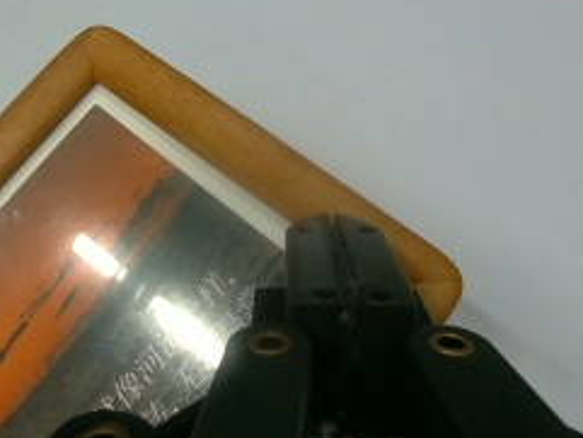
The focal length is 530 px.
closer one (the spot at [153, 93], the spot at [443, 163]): The spot at [153, 93].
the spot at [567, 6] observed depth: 24.3 centimeters.
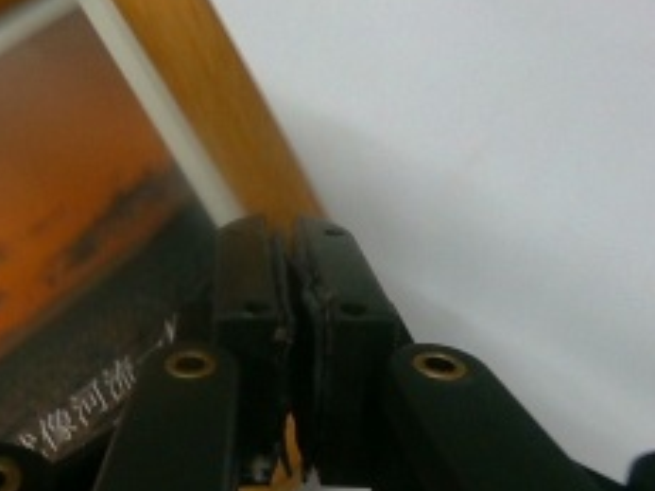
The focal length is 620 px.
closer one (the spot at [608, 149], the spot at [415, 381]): The spot at [415, 381].
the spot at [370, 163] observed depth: 18.8 centimeters.
